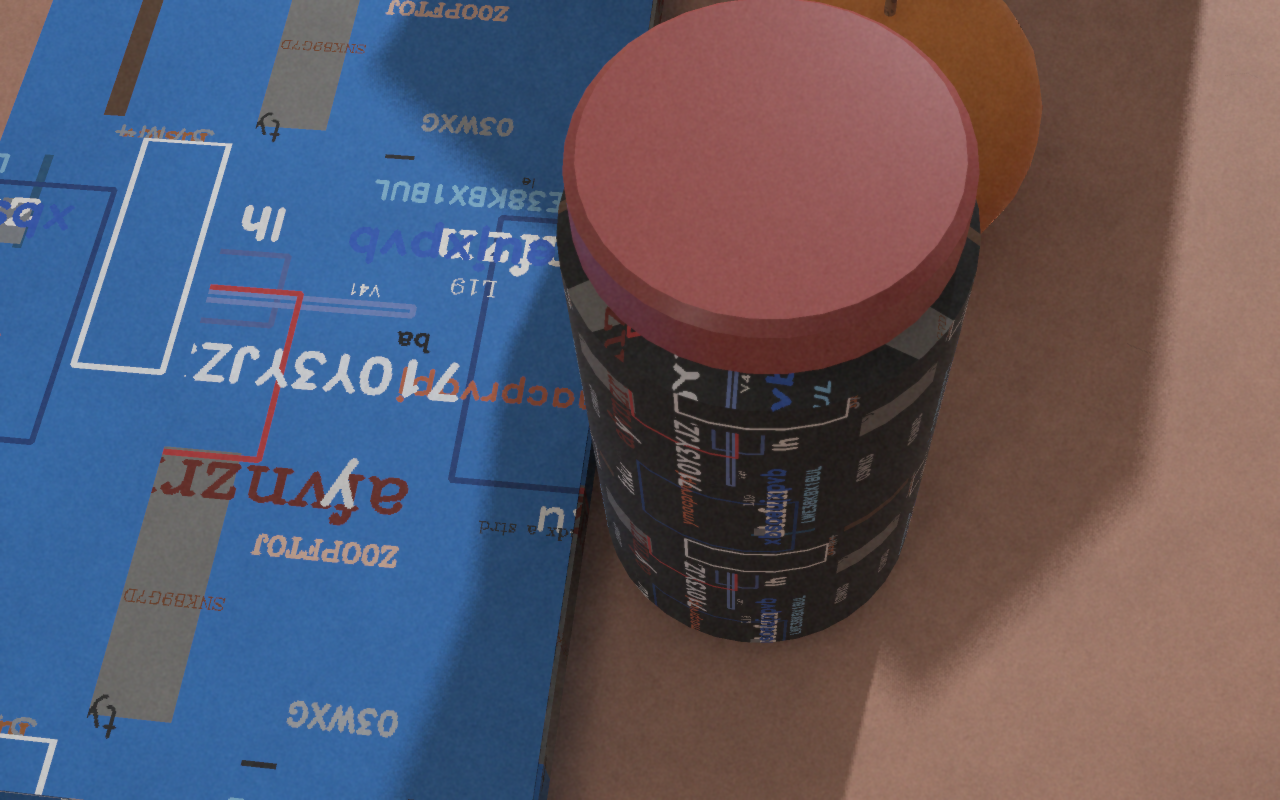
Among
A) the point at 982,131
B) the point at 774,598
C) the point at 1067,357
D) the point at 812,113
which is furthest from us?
the point at 1067,357

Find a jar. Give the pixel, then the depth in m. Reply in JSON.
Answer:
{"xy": [766, 303], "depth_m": 0.223}

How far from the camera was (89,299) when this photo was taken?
1.236 ft

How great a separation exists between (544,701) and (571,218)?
12.8cm

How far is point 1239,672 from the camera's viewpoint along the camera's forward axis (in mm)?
334

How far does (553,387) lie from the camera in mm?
359

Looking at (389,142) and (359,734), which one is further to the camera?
(389,142)

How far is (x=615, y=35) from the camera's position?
1.331ft

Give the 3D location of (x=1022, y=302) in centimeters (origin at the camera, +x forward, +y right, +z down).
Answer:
(37.9, 9.4, -2.4)

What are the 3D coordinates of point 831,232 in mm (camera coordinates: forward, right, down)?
(228, 28, -25)

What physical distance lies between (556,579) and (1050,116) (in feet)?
0.596

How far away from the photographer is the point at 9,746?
32.6 cm

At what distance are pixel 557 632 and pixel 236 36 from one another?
0.190m

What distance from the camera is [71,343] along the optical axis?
14.61 inches

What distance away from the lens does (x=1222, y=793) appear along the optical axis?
32.2 centimetres

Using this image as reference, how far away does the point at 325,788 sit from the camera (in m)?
0.319

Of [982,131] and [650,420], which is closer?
[650,420]

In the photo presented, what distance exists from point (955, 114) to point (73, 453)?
8.80 inches
